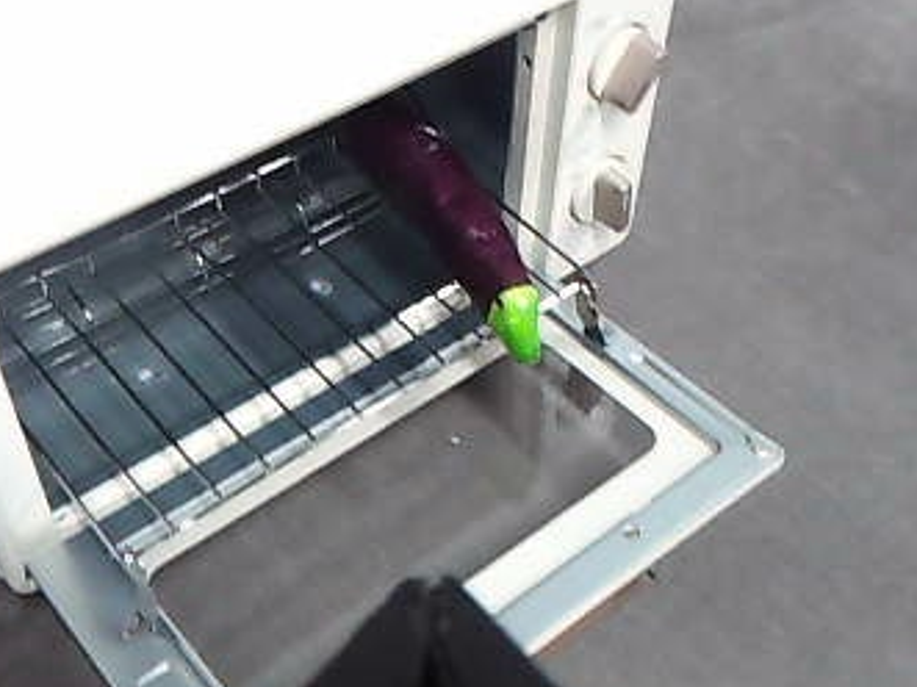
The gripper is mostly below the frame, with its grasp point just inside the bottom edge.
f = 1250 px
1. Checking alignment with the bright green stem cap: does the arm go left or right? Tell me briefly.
Right, judging by the image.
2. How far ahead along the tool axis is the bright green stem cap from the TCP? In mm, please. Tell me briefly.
Approximately 408 mm.
